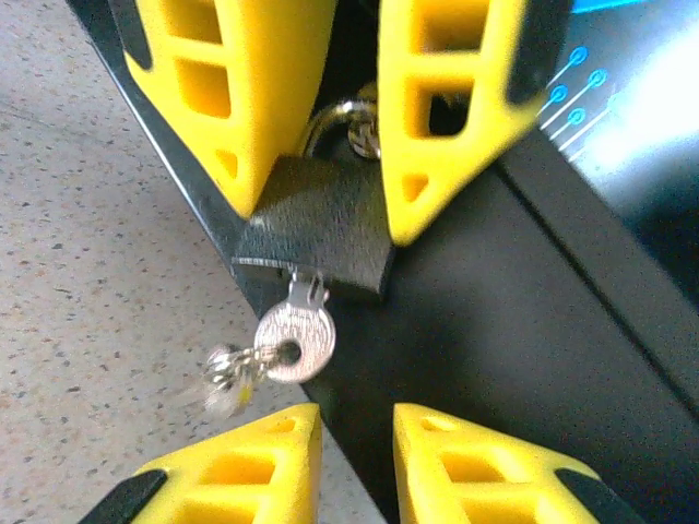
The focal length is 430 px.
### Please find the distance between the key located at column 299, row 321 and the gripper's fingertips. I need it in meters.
Close to 0.026 meters.

